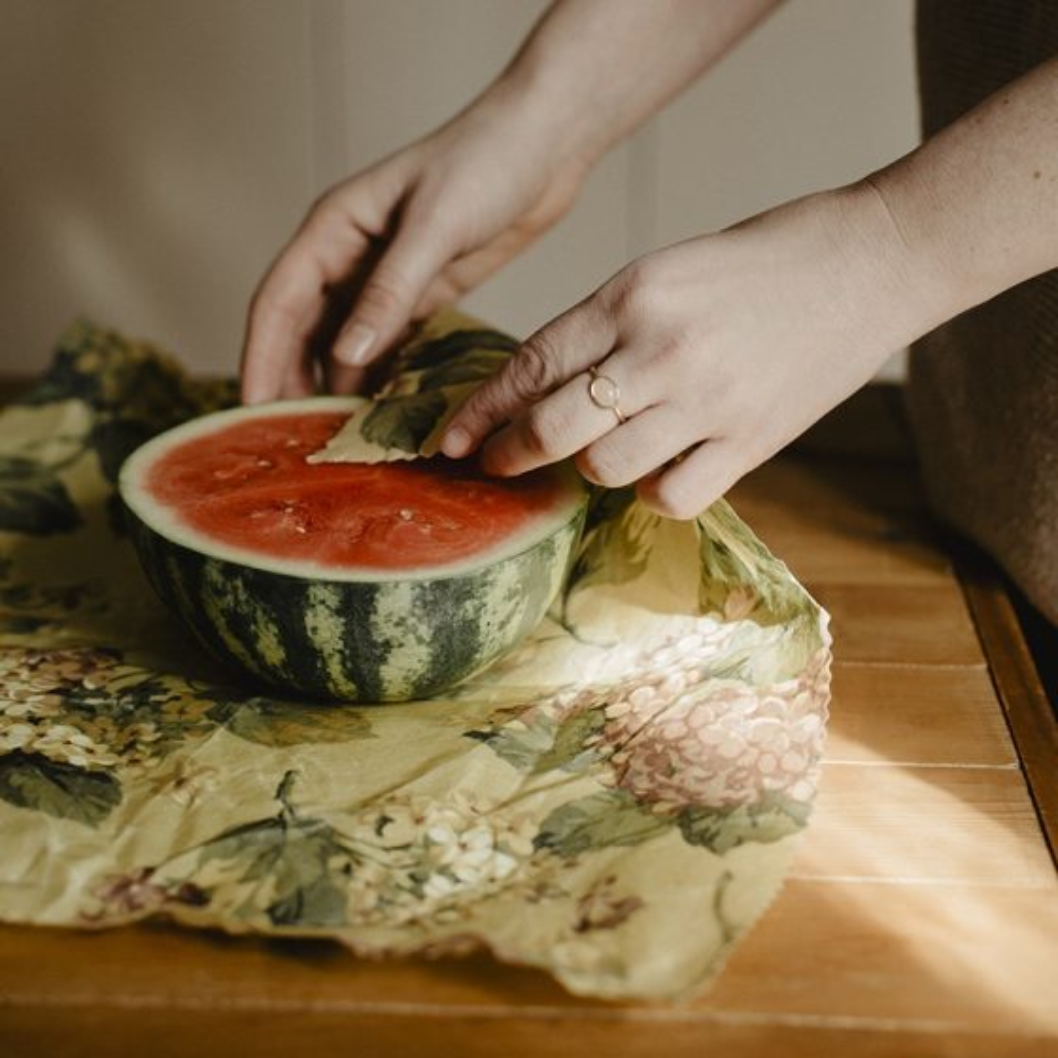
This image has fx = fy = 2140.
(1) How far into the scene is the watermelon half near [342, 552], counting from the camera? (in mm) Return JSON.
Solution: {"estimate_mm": 742}
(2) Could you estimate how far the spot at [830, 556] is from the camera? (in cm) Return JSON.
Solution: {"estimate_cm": 90.8}
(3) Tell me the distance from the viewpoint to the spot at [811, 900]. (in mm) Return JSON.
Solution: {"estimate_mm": 668}
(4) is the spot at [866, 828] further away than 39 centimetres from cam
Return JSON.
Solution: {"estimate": true}
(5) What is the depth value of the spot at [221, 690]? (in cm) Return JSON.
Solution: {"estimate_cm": 77.5}
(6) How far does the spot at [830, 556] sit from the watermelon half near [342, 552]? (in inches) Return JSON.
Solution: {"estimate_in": 10.0}
